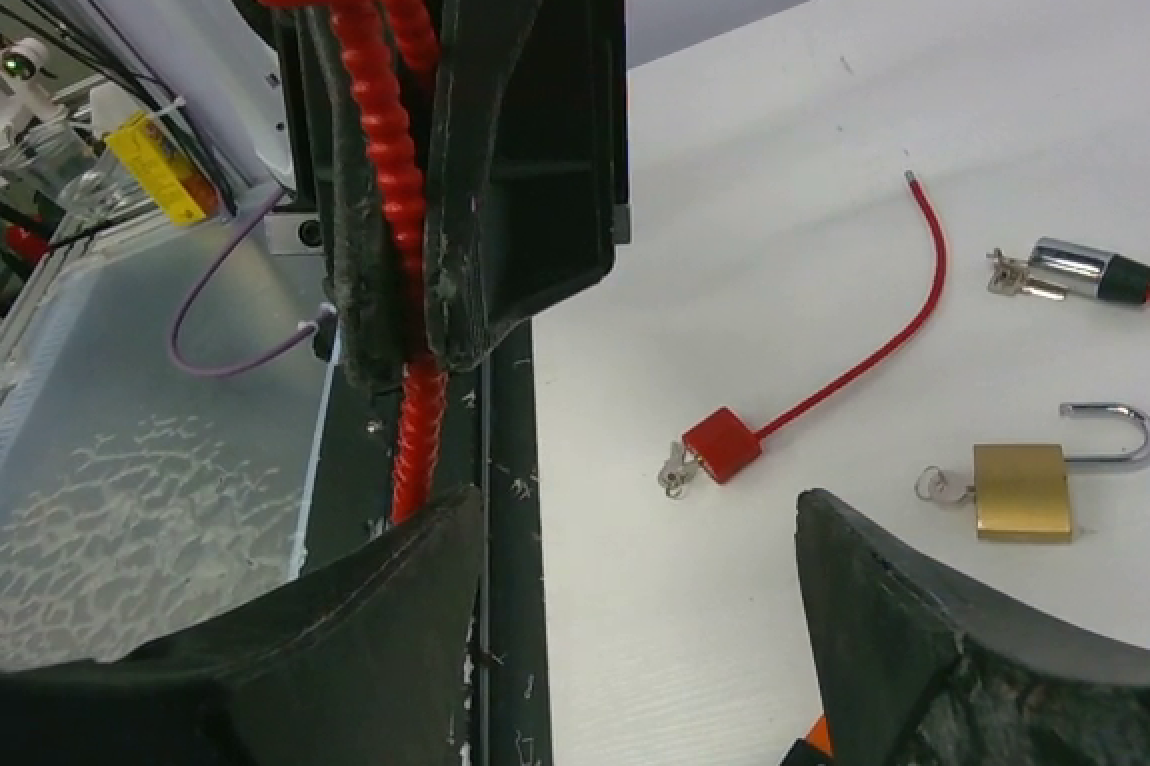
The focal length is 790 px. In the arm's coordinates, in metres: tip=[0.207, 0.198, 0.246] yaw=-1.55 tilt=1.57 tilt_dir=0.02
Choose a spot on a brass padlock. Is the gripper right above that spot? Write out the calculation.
Brass padlock: at (1019, 489)
Going straight down, the gripper lands at: (637, 504)
Error right in the image ≈ 0.111 m
Error up in the image ≈ 0.120 m
Image right, in the arm's axes = (cos(yaw), sin(yaw)) = (cos(-1.55), sin(-1.55)) = (0.021, -1.000)
Image up, in the arm's axes = (-sin(yaw), cos(yaw)) = (1.000, 0.021)
Move = error right × image right + error up × image up = 0.111 × (0.021, -1.000) + 0.120 × (1.000, 0.021) = (0.122, -0.108) m
Target = tip + move = (0.207, 0.198) + (0.122, -0.108) = (0.329, 0.090) m
Length of the move = √(0.122² + (-0.108)²) = 0.163 m
Lined up (within 0.02 m)? 0.163 ≥ 0.02, so no
